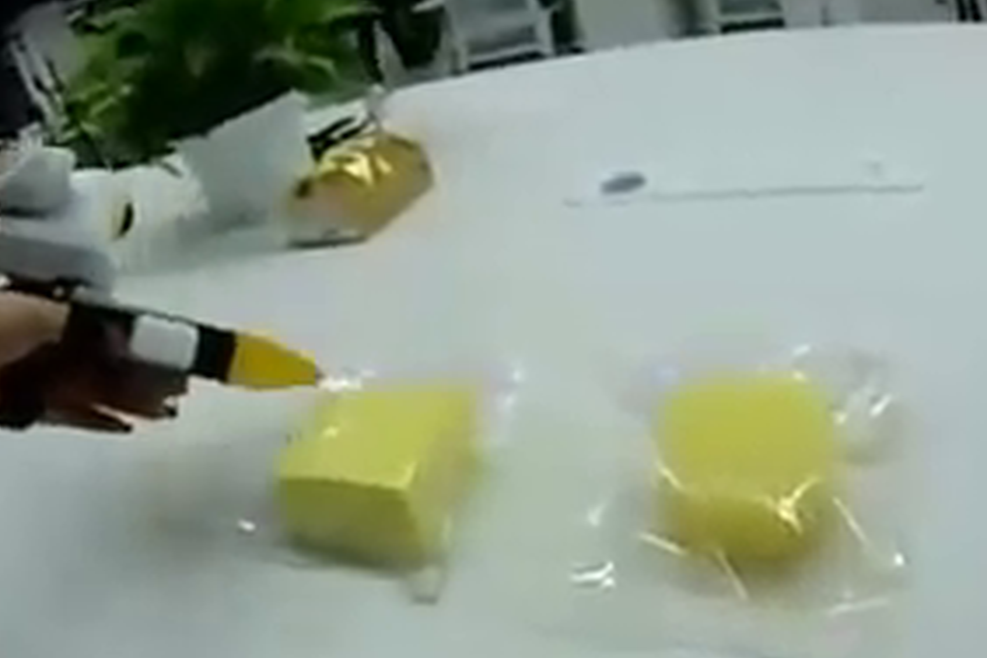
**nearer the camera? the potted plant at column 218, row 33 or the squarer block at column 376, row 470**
The squarer block.

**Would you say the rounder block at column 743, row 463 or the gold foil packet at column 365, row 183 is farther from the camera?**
The gold foil packet.

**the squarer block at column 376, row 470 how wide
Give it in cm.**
About 9 cm.

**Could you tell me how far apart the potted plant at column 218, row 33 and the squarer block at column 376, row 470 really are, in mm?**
About 616 mm.

